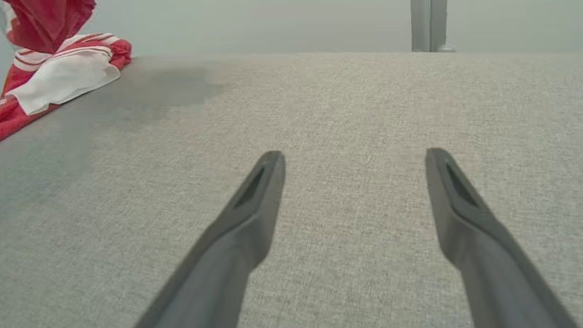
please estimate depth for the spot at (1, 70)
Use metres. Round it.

Around 0.99m.

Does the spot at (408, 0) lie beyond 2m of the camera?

No.

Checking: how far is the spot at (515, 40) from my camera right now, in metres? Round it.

I'd say 0.62m.

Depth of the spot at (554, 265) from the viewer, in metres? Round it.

Estimated at 0.17m.

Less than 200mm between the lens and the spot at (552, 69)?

No.

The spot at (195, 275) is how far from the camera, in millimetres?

Close to 74mm.

